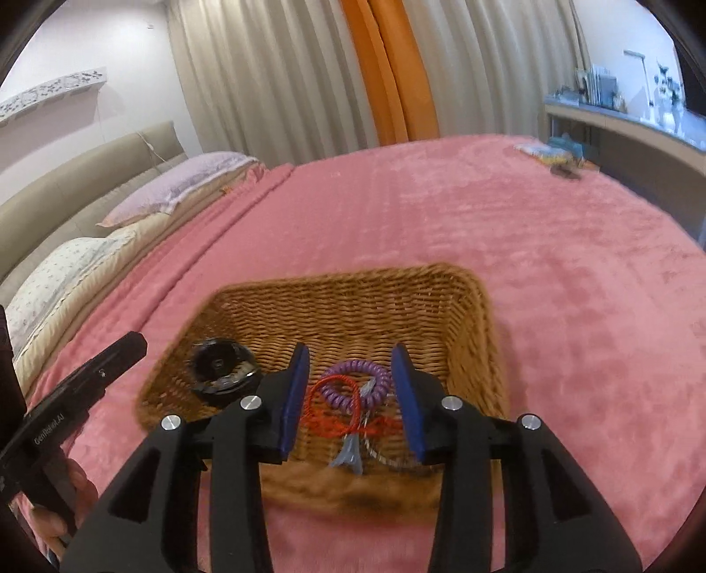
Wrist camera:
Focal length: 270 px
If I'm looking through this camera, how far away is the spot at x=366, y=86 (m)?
The depth is 1.420 metres.
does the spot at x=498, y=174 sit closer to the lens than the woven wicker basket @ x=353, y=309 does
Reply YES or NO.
NO
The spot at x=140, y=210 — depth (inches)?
About 27.5 inches from the camera.
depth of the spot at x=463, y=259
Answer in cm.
Estimated at 31.8 centimetres.
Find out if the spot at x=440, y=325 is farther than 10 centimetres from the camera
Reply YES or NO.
YES
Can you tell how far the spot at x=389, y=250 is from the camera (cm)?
I'd say 37.8 centimetres.
